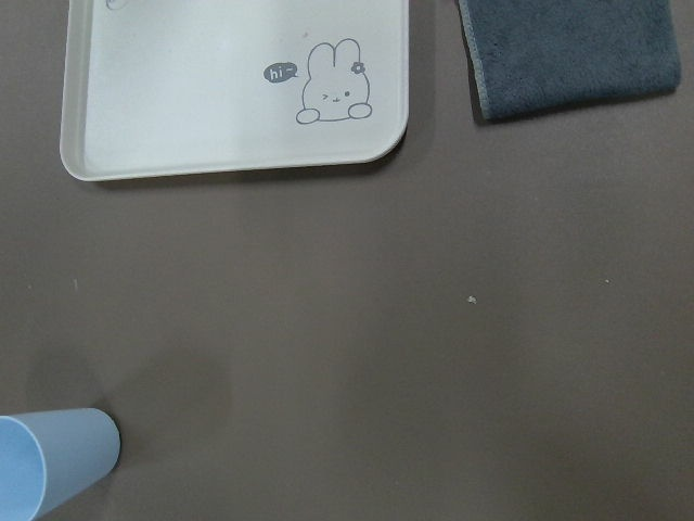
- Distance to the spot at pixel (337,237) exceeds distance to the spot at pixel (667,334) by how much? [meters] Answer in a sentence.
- Subtracting the depth of the spot at pixel (667,334) from that of the spot at pixel (337,237) gives 0.066 m.
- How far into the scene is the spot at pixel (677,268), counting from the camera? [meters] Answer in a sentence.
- The z-distance from the camera to the spot at pixel (677,268) is 0.306 m.
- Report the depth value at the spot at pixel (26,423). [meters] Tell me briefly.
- The spot at pixel (26,423) sits 0.338 m from the camera.
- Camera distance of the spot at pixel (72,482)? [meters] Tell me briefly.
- The depth of the spot at pixel (72,482) is 0.350 m.
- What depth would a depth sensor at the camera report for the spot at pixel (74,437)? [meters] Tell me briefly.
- The depth of the spot at pixel (74,437) is 0.360 m.
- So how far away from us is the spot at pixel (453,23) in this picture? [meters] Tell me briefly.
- The spot at pixel (453,23) sits 0.359 m from the camera.
